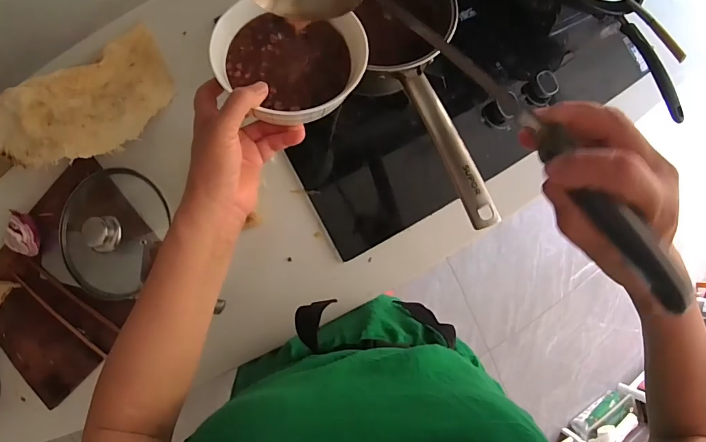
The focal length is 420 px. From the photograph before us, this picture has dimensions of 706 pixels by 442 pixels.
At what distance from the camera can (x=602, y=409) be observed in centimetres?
145.2

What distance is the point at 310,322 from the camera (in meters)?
0.428

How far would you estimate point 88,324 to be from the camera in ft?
1.747

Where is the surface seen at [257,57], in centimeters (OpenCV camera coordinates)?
(-8.7, -15.4, 36.9)

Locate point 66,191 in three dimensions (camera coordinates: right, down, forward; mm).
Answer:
(-429, -40, 531)

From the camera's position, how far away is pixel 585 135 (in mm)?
194

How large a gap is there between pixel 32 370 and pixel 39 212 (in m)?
0.266

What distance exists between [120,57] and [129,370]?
49.5cm

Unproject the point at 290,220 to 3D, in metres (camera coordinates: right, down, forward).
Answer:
(-0.087, -0.001, 0.587)

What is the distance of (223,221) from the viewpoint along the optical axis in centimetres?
32.2

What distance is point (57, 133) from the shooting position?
0.442 metres

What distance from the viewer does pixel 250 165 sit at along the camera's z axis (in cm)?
37.2

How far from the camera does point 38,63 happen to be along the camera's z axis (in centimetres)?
52.9

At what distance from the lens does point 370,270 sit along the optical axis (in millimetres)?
599

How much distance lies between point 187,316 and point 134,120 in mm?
347
